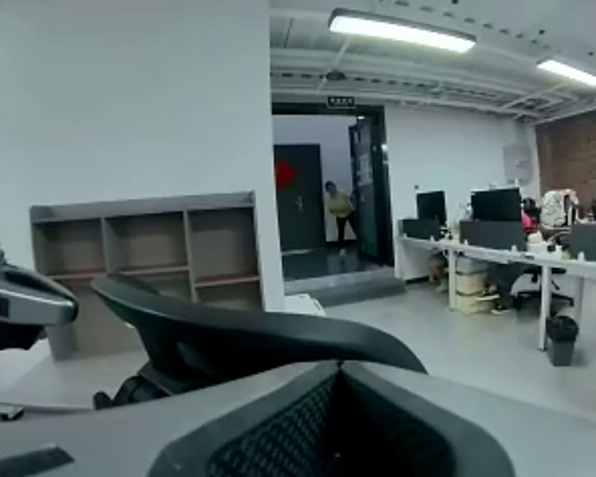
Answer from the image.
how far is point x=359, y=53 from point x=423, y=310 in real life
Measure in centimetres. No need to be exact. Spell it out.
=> three hundred centimetres
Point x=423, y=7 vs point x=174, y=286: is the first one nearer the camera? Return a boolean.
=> false
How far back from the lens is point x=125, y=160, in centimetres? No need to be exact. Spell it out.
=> one hundred seventeen centimetres
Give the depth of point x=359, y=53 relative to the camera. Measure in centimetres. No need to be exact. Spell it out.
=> two hundred eighty-seven centimetres
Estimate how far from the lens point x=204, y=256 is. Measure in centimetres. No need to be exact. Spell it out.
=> one hundred twenty-four centimetres
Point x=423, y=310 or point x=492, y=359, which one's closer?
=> point x=492, y=359
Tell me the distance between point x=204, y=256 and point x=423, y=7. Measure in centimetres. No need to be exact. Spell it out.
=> two hundred seventy-seven centimetres
